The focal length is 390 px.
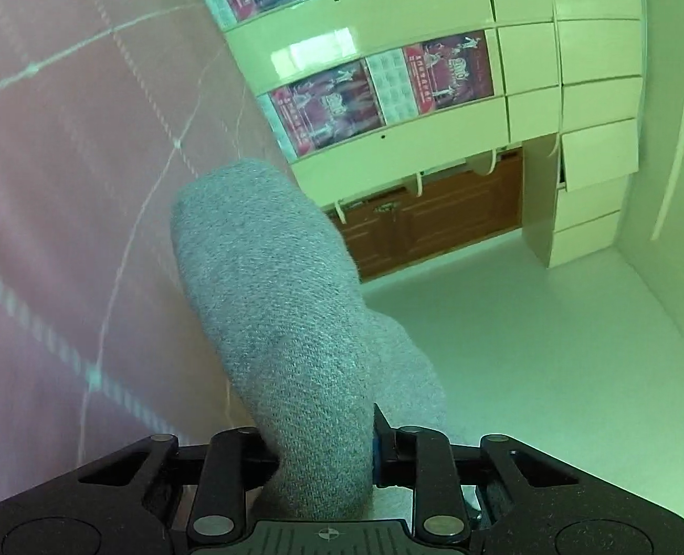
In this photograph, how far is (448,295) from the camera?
3072 mm

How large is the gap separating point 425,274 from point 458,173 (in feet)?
3.163

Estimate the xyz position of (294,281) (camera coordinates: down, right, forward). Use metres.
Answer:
(0.001, -0.013, 0.108)

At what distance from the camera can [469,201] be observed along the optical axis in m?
2.833

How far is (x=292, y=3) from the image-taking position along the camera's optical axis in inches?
53.98

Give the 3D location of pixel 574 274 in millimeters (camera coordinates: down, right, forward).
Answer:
(-68, 1878, 2813)

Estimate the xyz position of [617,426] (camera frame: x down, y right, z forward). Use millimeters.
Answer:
(911, 1814, 1981)

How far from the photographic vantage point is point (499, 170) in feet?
8.768

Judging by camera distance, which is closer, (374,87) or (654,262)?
(374,87)

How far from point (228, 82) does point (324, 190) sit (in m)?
1.328

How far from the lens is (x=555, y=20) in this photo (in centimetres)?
152.7

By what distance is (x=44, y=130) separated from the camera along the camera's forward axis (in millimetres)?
157

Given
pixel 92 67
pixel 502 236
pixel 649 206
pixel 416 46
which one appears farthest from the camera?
pixel 502 236

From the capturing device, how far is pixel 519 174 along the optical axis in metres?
2.731

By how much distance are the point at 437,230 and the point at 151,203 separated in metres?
2.860

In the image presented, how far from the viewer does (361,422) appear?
0.099 meters

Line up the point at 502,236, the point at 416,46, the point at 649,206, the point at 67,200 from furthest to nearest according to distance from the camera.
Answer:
the point at 502,236, the point at 649,206, the point at 416,46, the point at 67,200

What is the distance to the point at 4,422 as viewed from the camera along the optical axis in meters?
0.086

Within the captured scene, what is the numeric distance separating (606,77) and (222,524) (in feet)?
8.825

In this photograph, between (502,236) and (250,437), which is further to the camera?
(502,236)

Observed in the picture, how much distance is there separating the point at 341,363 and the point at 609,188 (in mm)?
3137

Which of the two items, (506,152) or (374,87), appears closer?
(374,87)

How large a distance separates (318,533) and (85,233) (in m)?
0.188
